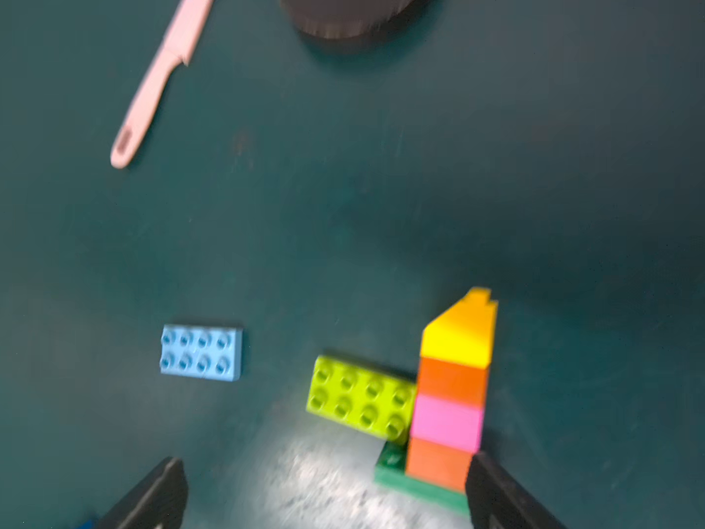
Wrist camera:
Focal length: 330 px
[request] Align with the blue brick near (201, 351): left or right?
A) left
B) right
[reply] A) left
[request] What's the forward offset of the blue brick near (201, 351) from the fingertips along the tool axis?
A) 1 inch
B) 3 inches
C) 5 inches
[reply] C) 5 inches
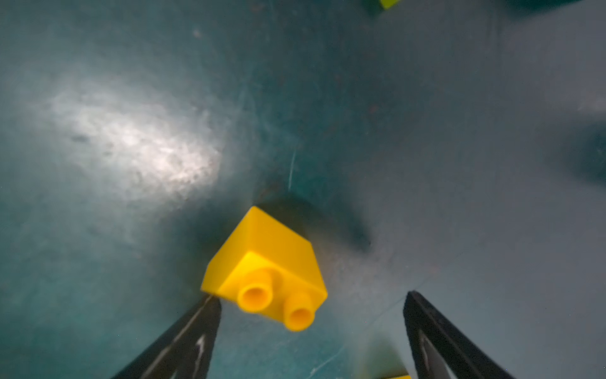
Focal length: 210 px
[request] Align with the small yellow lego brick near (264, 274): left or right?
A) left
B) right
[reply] A) left
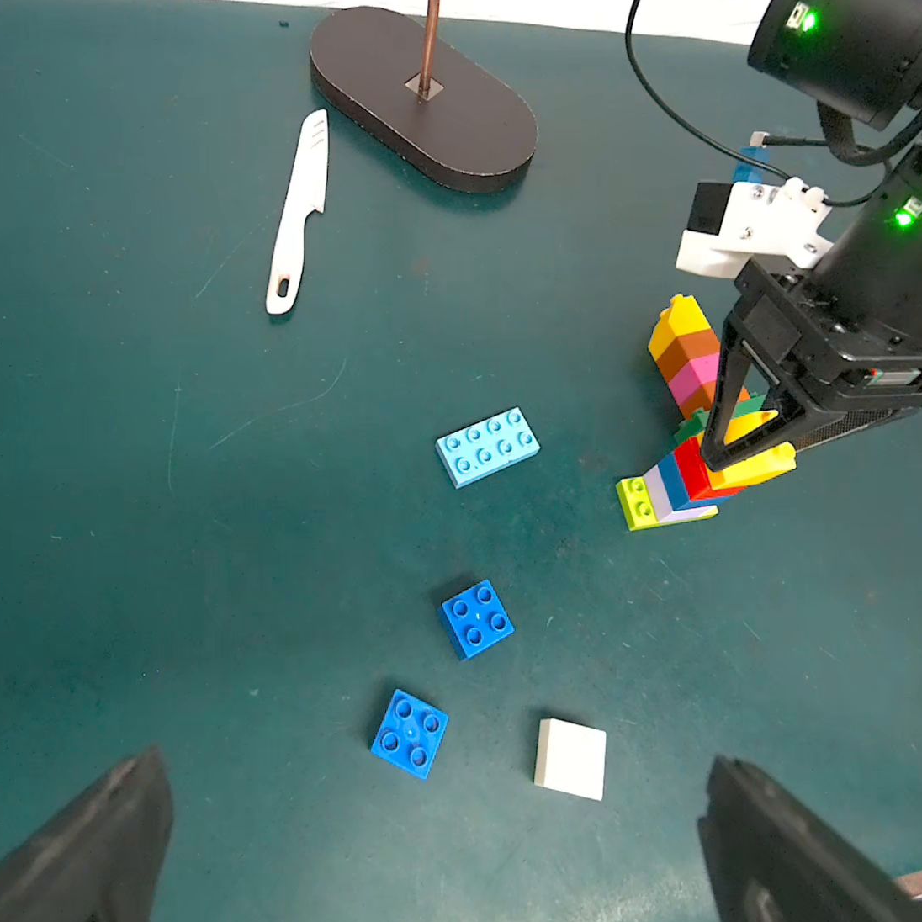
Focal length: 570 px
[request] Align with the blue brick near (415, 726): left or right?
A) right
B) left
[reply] B) left
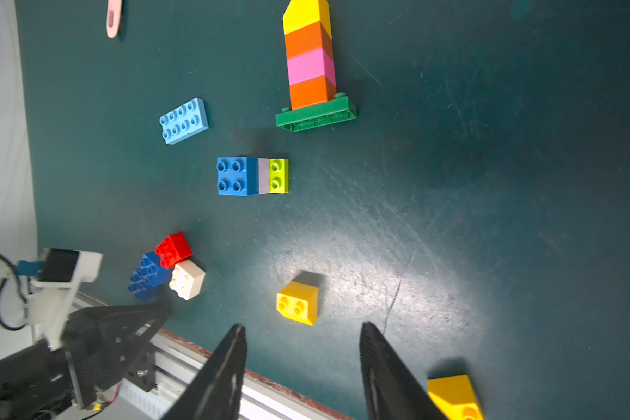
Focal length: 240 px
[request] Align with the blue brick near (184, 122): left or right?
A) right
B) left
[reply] B) left
